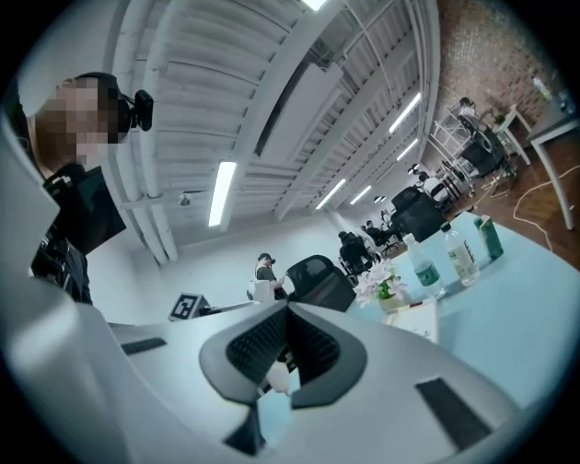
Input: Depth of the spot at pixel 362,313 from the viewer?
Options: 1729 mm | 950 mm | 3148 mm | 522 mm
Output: 522 mm
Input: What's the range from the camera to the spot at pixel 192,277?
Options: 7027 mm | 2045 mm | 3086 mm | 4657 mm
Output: 2045 mm
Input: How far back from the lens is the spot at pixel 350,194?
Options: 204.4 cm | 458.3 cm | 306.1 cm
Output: 458.3 cm
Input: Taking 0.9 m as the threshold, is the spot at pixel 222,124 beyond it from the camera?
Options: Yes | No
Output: Yes
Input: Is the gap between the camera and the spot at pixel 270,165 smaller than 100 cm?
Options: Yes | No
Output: No
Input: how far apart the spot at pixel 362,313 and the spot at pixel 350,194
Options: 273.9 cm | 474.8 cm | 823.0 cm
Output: 474.8 cm
